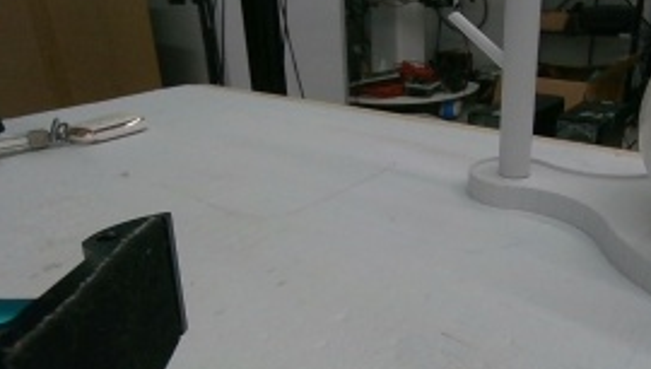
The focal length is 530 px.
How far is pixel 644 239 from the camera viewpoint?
0.236m

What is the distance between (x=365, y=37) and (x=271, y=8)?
194.2 centimetres

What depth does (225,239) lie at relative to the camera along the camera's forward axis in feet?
0.996

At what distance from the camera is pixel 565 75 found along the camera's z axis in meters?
2.694

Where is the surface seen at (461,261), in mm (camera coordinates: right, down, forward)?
(69, 39, 258)

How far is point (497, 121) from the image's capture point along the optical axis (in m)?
1.606

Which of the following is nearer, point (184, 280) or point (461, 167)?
point (184, 280)

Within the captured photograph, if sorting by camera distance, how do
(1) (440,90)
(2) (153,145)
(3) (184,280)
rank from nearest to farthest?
(3) (184,280) → (2) (153,145) → (1) (440,90)

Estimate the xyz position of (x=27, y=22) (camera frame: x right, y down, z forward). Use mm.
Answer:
(-966, -525, 1830)

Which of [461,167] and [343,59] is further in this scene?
[343,59]

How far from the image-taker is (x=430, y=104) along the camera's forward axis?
3020 mm

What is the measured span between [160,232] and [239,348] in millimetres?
136

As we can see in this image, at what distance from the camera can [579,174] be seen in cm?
32.1

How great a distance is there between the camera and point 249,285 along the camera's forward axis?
255 mm

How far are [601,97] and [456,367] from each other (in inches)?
102.10

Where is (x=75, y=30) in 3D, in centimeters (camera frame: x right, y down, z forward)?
(-85.7, -53.2, 192.4)

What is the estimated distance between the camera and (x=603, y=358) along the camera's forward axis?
0.183 m

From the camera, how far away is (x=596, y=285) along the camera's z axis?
8.94 inches

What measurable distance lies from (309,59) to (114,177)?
221.0 centimetres

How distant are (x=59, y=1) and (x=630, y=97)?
2.444 m

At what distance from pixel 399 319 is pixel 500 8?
11.870 ft

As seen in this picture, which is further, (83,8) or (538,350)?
(83,8)

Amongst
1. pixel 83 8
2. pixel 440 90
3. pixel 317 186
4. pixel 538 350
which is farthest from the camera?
pixel 440 90
